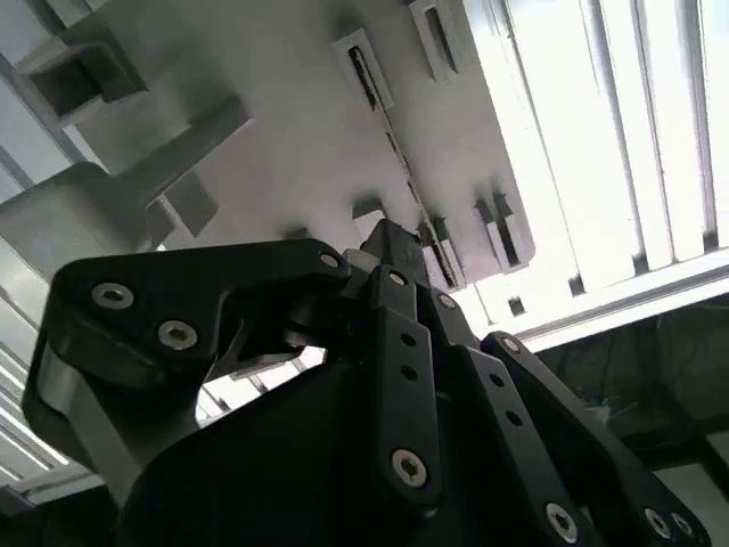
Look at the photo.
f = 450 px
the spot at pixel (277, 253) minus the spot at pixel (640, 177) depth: -14.3 centimeters
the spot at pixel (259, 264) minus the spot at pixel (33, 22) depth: -12.1 centimeters
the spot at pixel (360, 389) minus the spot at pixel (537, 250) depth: -19.5 centimeters
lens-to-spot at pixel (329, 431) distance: 7.4 centimeters
